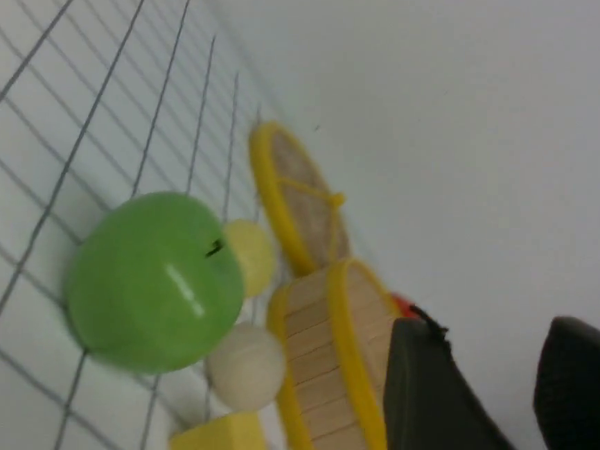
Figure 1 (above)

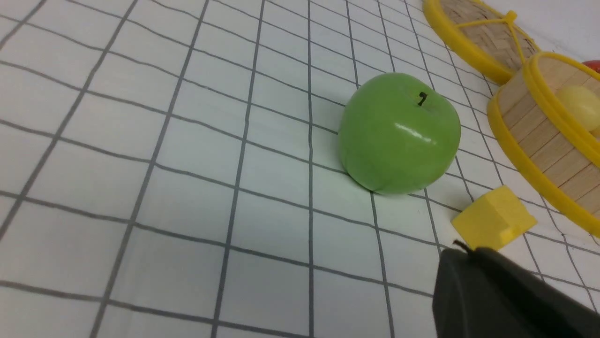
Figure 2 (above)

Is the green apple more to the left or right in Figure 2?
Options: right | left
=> right
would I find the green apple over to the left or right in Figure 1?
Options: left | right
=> left
